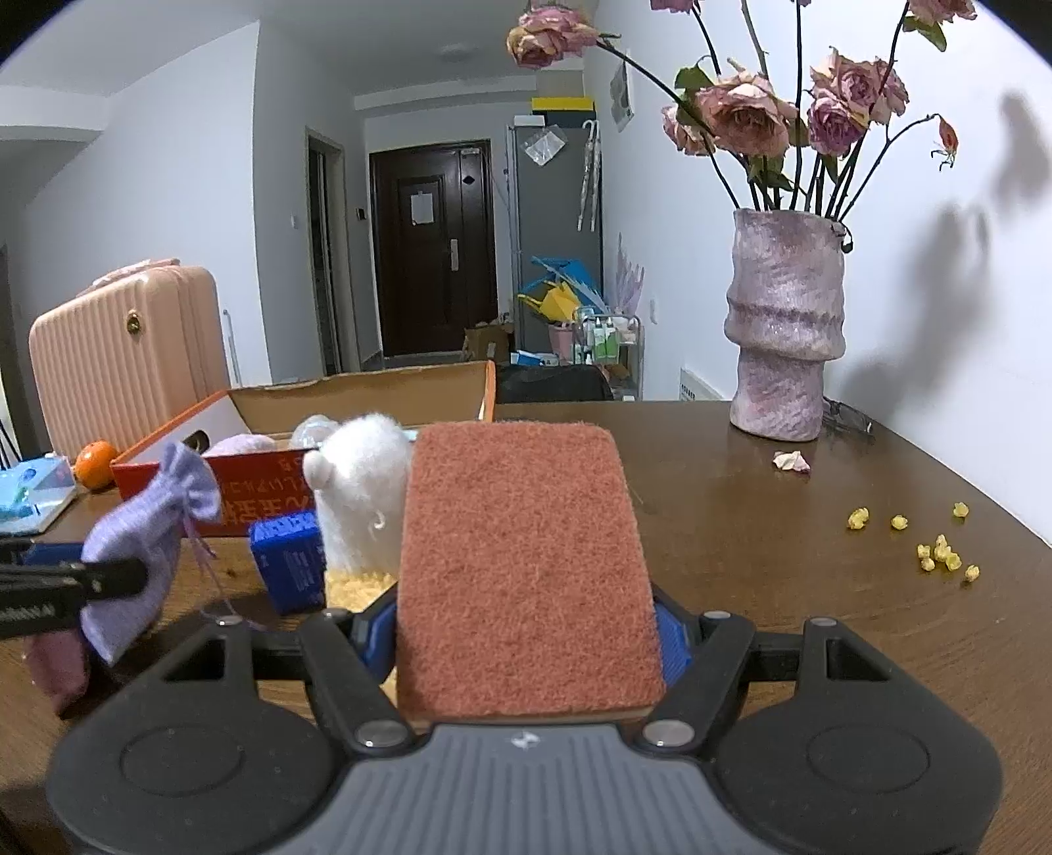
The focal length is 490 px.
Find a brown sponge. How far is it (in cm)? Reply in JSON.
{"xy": [523, 566], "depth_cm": 12.2}
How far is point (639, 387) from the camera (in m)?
2.044
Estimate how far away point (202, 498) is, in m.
0.217
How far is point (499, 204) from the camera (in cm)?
415.5
